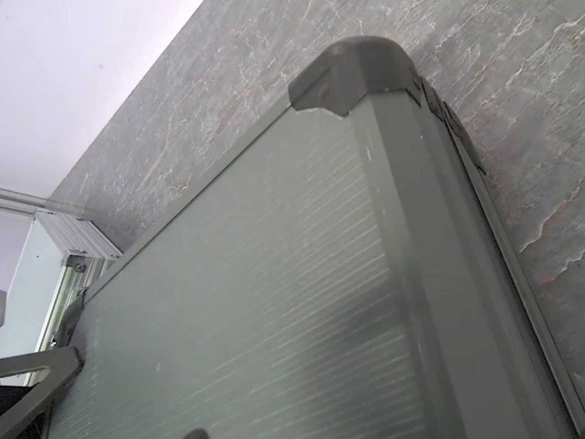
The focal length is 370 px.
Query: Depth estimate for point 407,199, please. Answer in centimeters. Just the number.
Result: 11.3
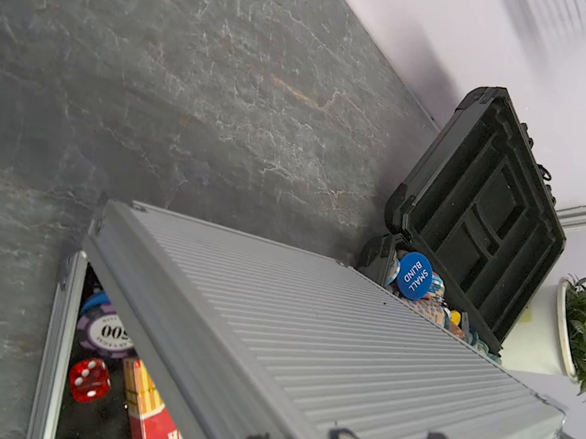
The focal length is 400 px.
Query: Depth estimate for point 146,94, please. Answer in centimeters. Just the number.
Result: 31.5
